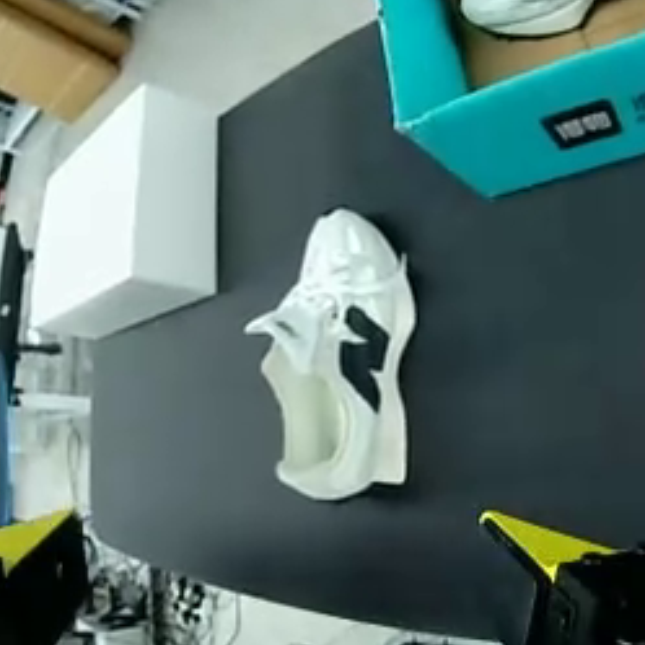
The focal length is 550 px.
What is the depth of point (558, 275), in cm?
42.9
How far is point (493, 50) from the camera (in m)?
0.486
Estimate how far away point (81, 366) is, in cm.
268.0
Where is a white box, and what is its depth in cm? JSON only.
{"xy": [130, 213], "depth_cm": 68.9}
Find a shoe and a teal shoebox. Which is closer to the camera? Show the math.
Shoe: pixel (338, 353), depth: about 48.7 cm
Teal shoebox: pixel (643, 107), depth: about 31.3 cm
Compare the depths: 31.3 < 48.7
Closer: teal shoebox
